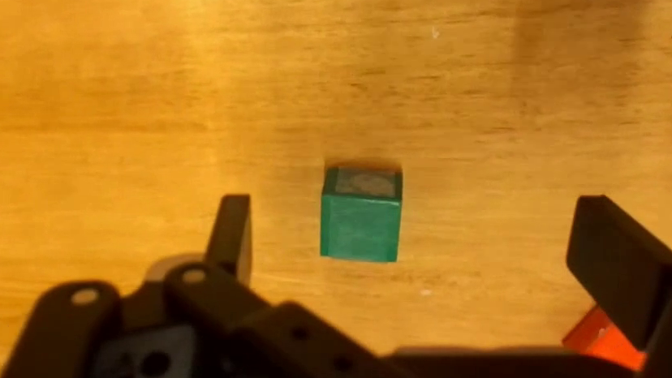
From where the picture was taken, the small green cube-like block @ [361, 217] is about 25.0 centimeters away.
Measured point to point, the small green cube-like block @ [361, 217] and the surface at [656, 139] are 12.3 centimeters apart.
The image puts the surface at [362, 178] at a depth of 25.9 centimeters.
From the camera, the surface at [656, 139] is more distant than the surface at [662, 272] by 11.8 centimeters.
